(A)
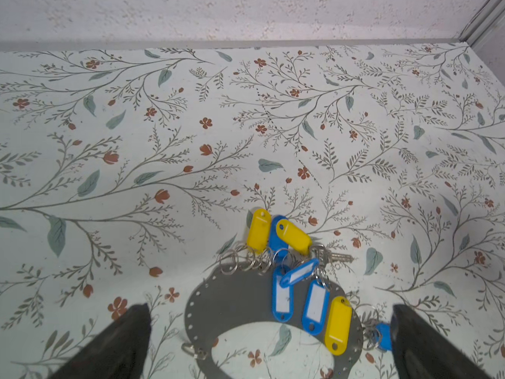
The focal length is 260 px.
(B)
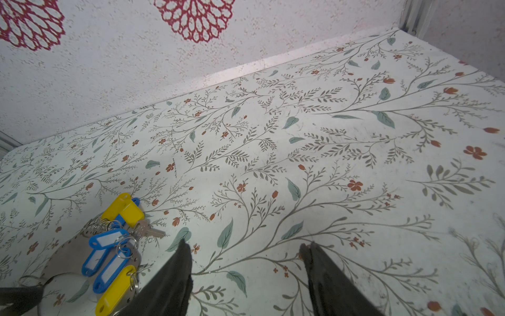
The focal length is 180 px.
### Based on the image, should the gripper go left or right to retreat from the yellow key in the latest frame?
Right

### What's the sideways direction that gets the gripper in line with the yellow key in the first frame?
Right

